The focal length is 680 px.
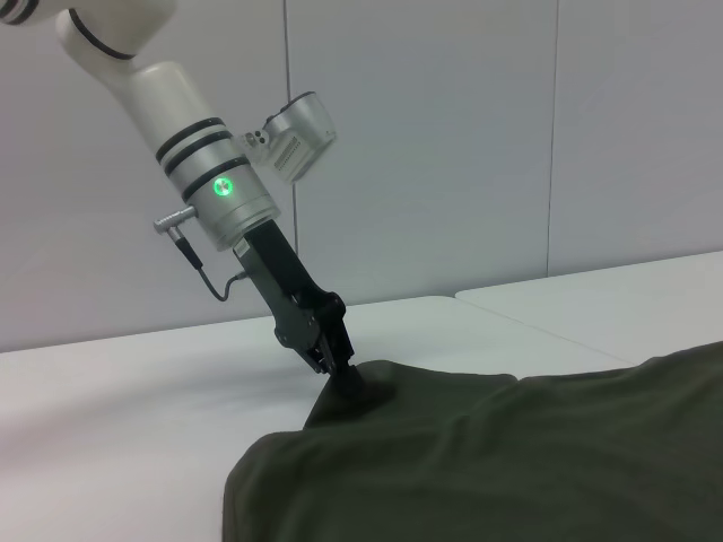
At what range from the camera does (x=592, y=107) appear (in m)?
1.003

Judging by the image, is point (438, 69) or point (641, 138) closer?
point (438, 69)

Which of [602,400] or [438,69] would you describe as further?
[438,69]

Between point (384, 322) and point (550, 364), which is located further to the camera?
point (384, 322)

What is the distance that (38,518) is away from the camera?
0.412 metres

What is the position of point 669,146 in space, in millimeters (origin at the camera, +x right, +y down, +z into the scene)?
(470, -198, 1078)

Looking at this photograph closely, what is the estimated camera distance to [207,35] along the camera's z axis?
0.765 metres

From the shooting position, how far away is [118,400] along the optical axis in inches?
23.39

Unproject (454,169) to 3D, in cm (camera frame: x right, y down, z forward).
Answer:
(11.8, -14.0, 92.9)

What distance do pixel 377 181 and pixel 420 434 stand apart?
0.469 m

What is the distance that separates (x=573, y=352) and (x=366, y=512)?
1.187ft

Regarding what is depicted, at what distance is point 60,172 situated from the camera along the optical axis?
2.402 ft

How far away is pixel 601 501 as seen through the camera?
15.45 inches

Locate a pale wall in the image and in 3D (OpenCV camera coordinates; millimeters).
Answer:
(451, 136), at (111, -184, 916)

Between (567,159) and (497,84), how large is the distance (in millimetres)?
166

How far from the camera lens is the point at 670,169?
3.574 feet

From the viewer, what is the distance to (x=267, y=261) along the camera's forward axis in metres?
0.541

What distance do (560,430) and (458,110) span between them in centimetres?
53.9
